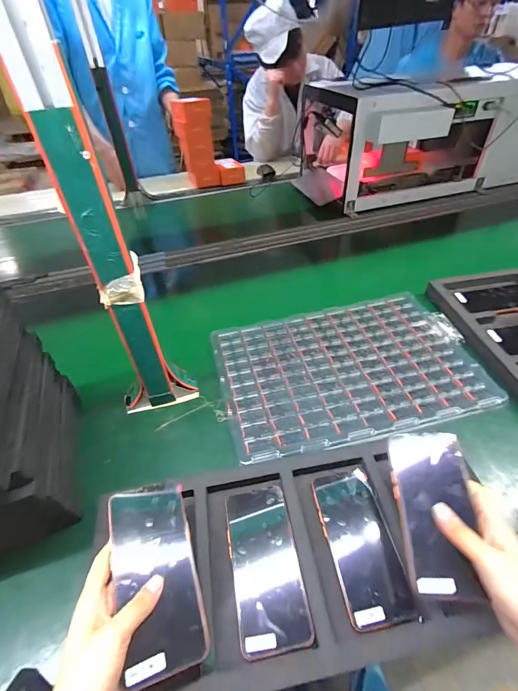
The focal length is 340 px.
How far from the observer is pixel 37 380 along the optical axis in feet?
1.451

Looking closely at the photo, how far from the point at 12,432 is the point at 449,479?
47.4cm

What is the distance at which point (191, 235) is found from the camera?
4.611 feet

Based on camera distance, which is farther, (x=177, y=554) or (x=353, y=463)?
(x=353, y=463)

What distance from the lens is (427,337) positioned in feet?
2.195

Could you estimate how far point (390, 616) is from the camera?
1.174ft

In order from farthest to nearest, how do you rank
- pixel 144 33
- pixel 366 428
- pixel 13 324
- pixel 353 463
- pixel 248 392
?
pixel 144 33 → pixel 248 392 → pixel 366 428 → pixel 353 463 → pixel 13 324

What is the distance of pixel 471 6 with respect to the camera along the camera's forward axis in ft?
4.929

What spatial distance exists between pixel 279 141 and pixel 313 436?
62.98 inches

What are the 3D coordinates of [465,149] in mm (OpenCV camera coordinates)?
(722, -685, 1186)

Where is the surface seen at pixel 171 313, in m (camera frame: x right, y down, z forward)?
(-0.416, -0.153, 1.618)

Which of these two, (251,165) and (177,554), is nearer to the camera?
(177,554)

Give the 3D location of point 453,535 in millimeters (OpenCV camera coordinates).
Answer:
(195, 190, 340)

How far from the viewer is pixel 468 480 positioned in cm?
37.5

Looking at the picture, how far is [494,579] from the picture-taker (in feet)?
1.017

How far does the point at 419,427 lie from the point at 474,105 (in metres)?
1.139

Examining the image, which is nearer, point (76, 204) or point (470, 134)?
point (76, 204)

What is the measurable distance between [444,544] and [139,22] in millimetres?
1782

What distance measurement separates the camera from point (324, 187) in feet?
4.887

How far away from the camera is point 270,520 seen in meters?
0.426

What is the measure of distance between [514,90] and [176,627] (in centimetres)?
151.3

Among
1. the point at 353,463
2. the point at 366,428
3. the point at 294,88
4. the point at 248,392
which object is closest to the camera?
the point at 353,463

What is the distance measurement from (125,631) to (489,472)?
48.5cm
